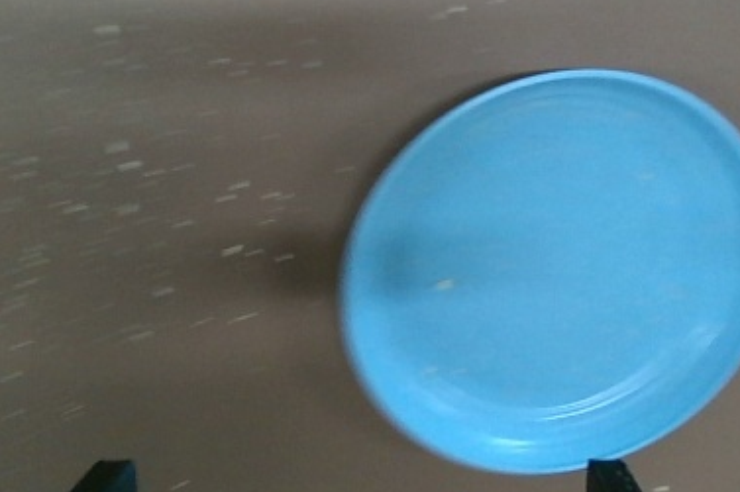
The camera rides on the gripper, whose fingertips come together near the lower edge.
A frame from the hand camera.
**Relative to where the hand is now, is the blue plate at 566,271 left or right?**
Right.

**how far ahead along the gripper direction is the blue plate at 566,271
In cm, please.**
19.5 centimeters.

